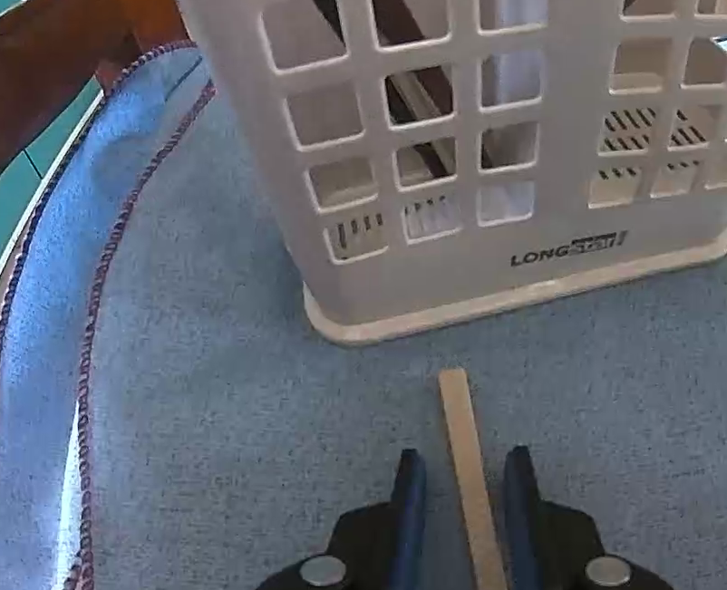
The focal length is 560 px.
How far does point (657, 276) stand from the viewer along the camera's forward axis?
143mm

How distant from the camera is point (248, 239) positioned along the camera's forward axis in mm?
175

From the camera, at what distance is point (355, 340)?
14.7cm

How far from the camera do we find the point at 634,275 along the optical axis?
14.2cm

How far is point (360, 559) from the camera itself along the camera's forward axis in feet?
0.276

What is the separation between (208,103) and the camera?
0.737 feet

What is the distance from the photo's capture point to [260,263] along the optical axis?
0.553 feet

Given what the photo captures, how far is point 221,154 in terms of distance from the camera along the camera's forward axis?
0.661ft
